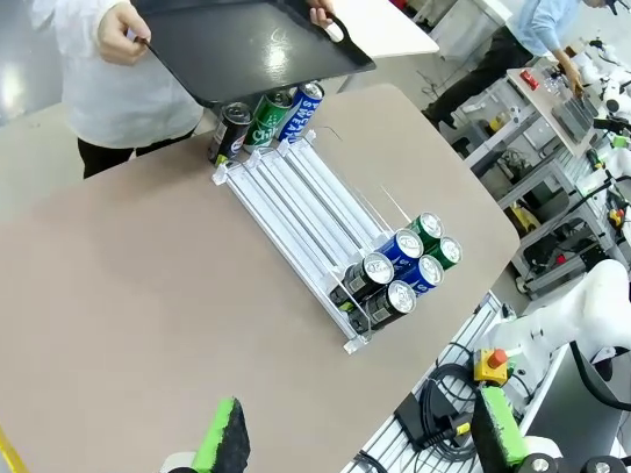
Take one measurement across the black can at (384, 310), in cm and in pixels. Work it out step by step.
Actual size ≈ 4.9 cm
Edge pixels: (374, 295), (392, 322)
Size in the image = √((392 - 374)² + (322 - 295)²) = 32 px
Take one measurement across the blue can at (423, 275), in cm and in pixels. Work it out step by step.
Actual size ≈ 4.7 cm
Edge pixels: (414, 265), (434, 287)
Size in the image = √((434 - 414)² + (287 - 265)²) = 30 px
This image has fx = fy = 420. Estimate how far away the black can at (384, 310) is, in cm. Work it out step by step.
Depth = focal length · actual size / size in the image = 420 · 4.9 / 32 = 64.3 cm
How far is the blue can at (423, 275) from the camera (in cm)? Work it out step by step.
Depth = focal length · actual size / size in the image = 420 · 4.7 / 30 = 65.8 cm
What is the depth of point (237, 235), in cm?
66.9
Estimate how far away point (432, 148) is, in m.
1.064
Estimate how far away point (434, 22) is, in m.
3.531
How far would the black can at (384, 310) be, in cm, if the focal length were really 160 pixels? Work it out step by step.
Depth = focal length · actual size / size in the image = 160 · 4.9 / 32 = 24.5 cm
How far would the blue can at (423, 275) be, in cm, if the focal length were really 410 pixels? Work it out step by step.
Depth = focal length · actual size / size in the image = 410 · 4.7 / 30 = 64.2 cm
